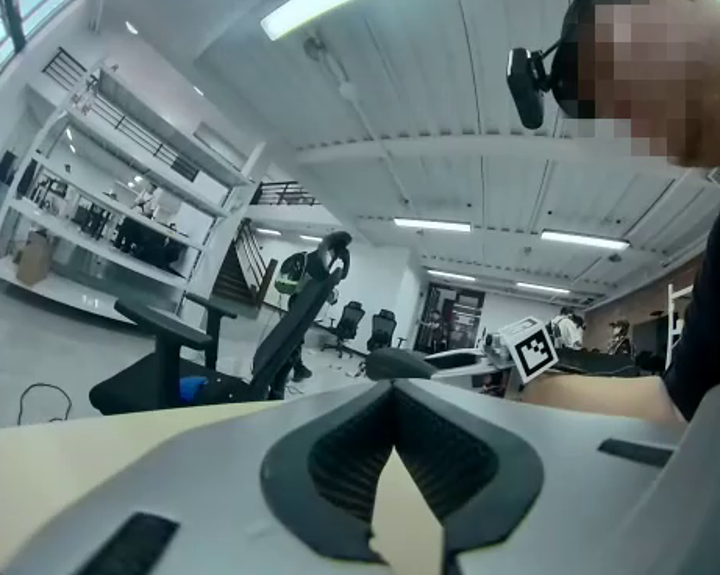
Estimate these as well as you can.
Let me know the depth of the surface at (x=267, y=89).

303.0 centimeters

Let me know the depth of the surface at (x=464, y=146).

287.1 centimeters

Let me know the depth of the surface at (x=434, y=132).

300.3 centimeters

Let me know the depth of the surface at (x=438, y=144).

305.1 centimeters

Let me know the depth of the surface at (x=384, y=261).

738.2 centimeters

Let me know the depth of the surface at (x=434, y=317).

829.4 centimeters

